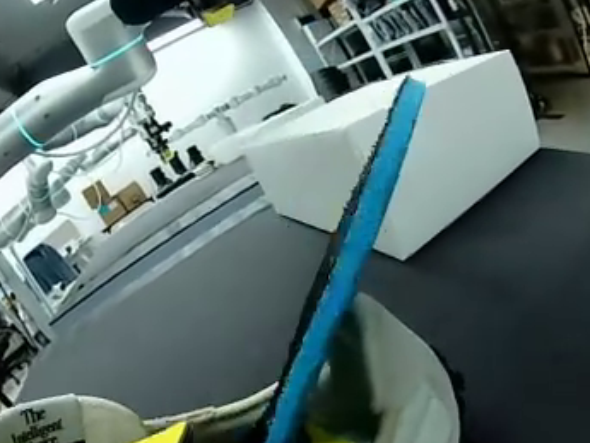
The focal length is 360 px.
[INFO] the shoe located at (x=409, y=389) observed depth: 11 cm
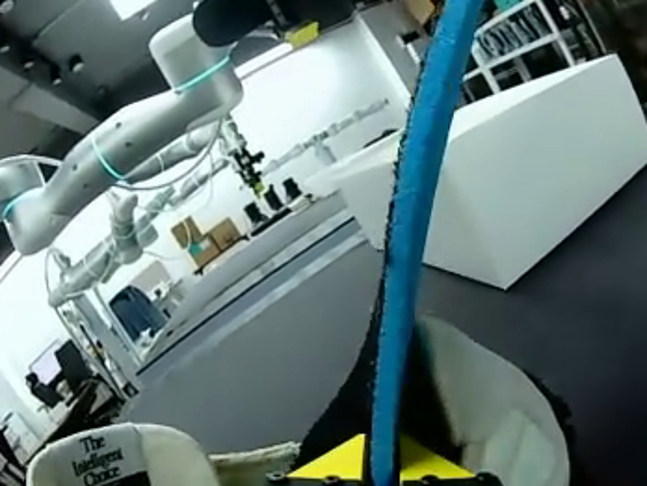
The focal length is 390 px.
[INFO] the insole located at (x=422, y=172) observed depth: 7 cm
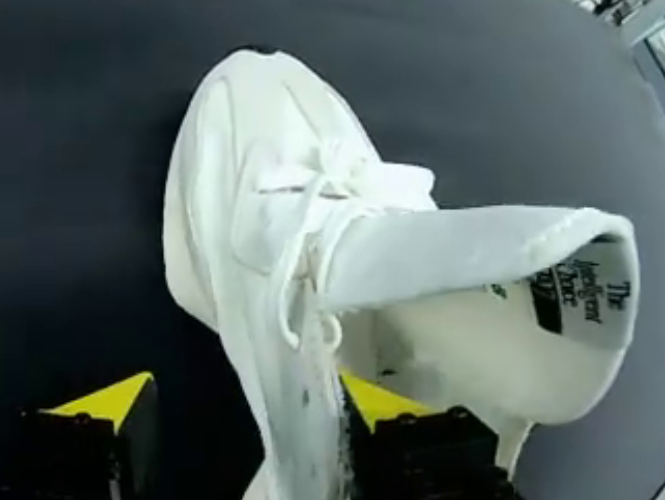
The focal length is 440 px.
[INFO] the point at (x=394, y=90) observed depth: 29 cm
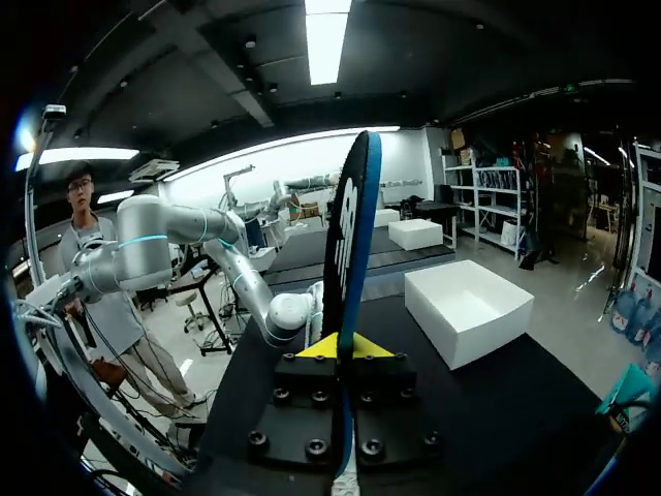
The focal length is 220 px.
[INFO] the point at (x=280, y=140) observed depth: 402 cm
